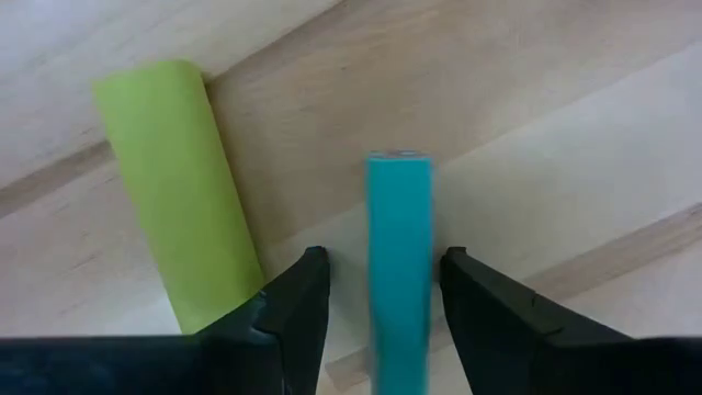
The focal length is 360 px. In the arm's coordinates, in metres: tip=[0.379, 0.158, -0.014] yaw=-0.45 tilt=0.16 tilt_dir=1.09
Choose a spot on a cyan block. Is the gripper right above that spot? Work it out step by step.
Cyan block: at (399, 263)
Spot straight below the gripper: (387, 262)
Offset right in the image ≈ 0.001 m
Offset up in the image ≈ 0.007 m
Image right, in the arm's axes = (cos(yaw), sin(yaw)) = (cos(-0.45), sin(-0.45)) = (0.900, -0.435)
Image up, in the arm's axes = (-sin(yaw), cos(yaw)) = (0.435, 0.900)
Move = offset right · image right + offset up · image up = 0.001 · (0.900, -0.435) + 0.007 · (0.435, 0.900) = (0.004, 0.006) m
Goal = tip + move = (0.379, 0.158) + (0.004, 0.006) = (0.383, 0.164) m
Length of the move = √(0.004² + 0.006²) = 0.007 m
Lined up (within 0.02 m)? 0.007 < 0.02, so yes
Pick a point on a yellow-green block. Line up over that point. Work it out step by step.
Yellow-green block: at (176, 188)
Spot straight below the gripper: (387, 262)
Offset right in the image ≈ -0.052 m
Offset up in the image ≈ 0.026 m
Image right, in the arm's axes = (cos(yaw), sin(yaw)) = (cos(-0.45), sin(-0.45)) = (0.900, -0.435)
Image up, in the arm's axes = (-sin(yaw), cos(yaw)) = (0.435, 0.900)
Move = offset right · image right + offset up · image up = -0.052 · (0.900, -0.435) + 0.026 · (0.435, 0.900) = (-0.035, 0.046) m
Goal = tip + move = (0.379, 0.158) + (-0.035, 0.046) = (0.344, 0.204) m
Length of the move = √((-0.035)² + 0.046²) = 0.058 m
Lined up before moving (within 0.02 m)? 0.058 ≥ 0.02, so no
